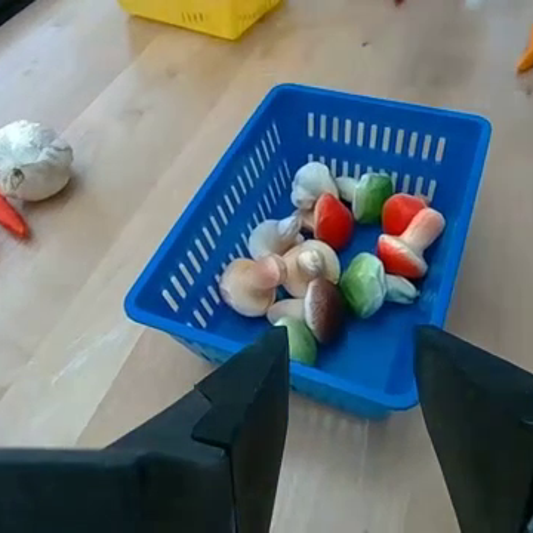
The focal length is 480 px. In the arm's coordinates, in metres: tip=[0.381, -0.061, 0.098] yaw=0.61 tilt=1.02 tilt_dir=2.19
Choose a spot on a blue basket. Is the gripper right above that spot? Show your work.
Blue basket: at (316, 253)
Spot straight below the gripper: (336, 481)
Gap right in the picture ≈ -0.006 m
Gap up in the picture ≈ 0.091 m
Picture right, in the arm's axes = (cos(yaw), sin(yaw)) = (cos(0.61), sin(0.61)) = (0.820, 0.573)
Picture up, in the arm's axes = (-sin(yaw), cos(yaw)) = (-0.573, 0.820)
Move = gap right * picture right + gap up * picture up = -0.006 * (0.820, 0.573) + 0.091 * (-0.573, 0.820) = (-0.057, 0.071) m
Goal = tip + move = (0.381, -0.061) + (-0.057, 0.071) = (0.324, 0.010) m
Length of the move = sqrt((-0.057)^2 + 0.071^2) = 0.091 m
Lined up (within 0.02 m)? 0.091 >= 0.02, so no
